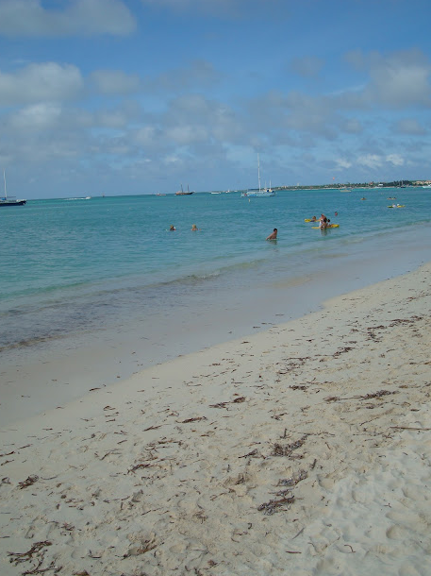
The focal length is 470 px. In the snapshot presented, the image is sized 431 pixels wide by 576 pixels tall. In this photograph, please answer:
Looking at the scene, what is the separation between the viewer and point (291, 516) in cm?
412

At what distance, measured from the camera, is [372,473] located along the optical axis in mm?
4605

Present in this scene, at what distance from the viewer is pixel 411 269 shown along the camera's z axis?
64.4ft

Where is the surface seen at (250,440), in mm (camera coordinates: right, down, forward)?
(412, 1800, 5550)

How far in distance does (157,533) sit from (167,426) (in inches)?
83.4

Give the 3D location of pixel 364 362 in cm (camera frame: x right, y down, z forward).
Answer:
(255, 127, 806)

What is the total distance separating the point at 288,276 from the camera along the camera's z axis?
19820mm

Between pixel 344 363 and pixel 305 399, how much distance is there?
184cm

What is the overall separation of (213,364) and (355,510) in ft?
16.1

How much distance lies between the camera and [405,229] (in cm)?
3956

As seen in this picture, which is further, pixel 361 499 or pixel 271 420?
pixel 271 420

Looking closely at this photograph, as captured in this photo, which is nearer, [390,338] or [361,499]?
[361,499]

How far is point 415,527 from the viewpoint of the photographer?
381cm

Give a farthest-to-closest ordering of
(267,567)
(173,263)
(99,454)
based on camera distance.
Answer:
(173,263) > (99,454) > (267,567)

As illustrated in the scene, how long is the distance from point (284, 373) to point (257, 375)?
0.44 m

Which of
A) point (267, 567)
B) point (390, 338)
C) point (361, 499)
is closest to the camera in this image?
point (267, 567)

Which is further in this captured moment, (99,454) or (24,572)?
(99,454)

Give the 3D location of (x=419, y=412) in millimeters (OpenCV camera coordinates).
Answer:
(2490, 1516, 5757)

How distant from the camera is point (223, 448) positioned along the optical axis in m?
5.41

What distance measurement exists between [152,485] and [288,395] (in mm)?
2729

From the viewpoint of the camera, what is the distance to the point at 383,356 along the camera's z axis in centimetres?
825

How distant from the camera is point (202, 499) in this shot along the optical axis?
4491mm

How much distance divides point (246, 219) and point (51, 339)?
50.8 metres
